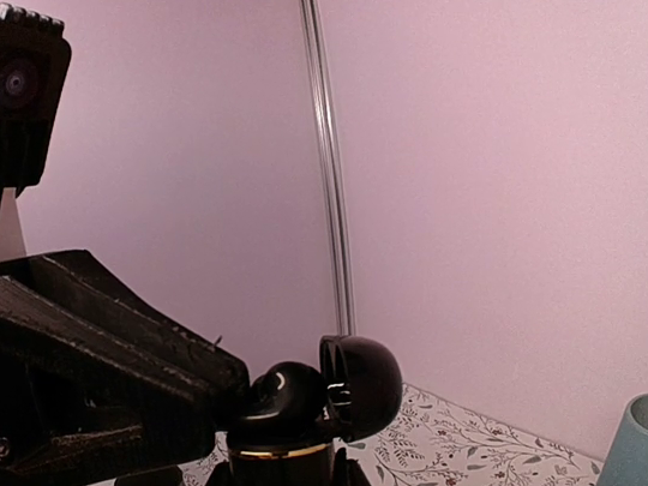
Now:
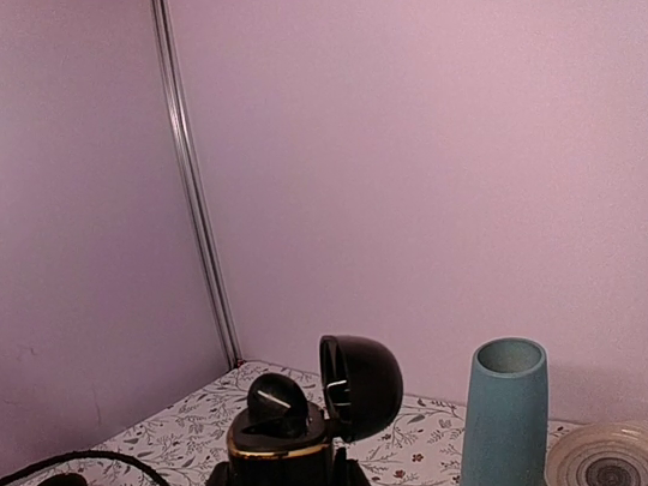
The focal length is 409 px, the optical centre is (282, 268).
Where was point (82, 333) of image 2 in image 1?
[199, 316]
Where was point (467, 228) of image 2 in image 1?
[622, 263]
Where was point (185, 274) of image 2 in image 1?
[314, 270]
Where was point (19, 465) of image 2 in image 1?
hidden
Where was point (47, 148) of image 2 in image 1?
[184, 124]
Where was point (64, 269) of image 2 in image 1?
[189, 249]
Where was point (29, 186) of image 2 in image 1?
[162, 160]
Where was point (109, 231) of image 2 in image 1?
[242, 216]
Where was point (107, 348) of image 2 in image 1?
[222, 335]
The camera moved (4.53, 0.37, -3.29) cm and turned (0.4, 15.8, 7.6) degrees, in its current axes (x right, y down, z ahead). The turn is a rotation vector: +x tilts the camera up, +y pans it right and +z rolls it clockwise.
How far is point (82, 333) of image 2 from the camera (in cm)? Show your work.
Match in image 1: (199, 316)
Lens distortion: too large to triangulate
Depth ≈ 73.5 cm
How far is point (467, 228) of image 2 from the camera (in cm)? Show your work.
Match in image 1: (622, 263)
Lens distortion: too large to triangulate
Depth ≈ 52.5 cm
